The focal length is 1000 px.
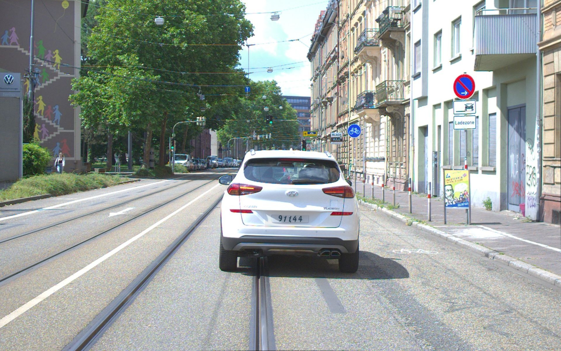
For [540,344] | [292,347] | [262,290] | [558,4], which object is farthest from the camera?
[558,4]

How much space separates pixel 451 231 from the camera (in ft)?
69.3

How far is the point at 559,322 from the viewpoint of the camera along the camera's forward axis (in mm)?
9741

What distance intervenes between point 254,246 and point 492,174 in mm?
18779

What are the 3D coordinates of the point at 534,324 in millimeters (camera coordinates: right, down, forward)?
(2413, 1430, 9452)

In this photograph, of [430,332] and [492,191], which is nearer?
[430,332]

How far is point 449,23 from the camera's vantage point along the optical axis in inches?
1460

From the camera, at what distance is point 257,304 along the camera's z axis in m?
10.5

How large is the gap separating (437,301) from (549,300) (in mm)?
1375

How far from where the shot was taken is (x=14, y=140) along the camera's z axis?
52941 millimetres

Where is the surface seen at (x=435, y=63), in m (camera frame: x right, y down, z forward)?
(6.21, -4.28, 39.60)

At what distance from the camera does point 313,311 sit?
997cm

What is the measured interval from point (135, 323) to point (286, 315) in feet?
5.04

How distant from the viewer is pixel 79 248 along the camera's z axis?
16.5 metres

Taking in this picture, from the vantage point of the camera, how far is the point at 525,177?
2673 cm

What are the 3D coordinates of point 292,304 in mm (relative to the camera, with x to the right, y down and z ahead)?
(144, 1368, 10425)

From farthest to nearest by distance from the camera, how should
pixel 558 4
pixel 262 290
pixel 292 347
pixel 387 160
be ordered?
pixel 387 160 > pixel 558 4 > pixel 262 290 > pixel 292 347

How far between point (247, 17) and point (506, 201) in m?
52.6

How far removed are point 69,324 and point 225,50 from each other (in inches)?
2758

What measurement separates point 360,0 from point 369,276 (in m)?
61.1

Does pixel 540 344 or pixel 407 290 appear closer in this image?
pixel 540 344

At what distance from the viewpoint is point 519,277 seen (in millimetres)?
13624

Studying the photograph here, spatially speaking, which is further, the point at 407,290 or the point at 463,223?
the point at 463,223
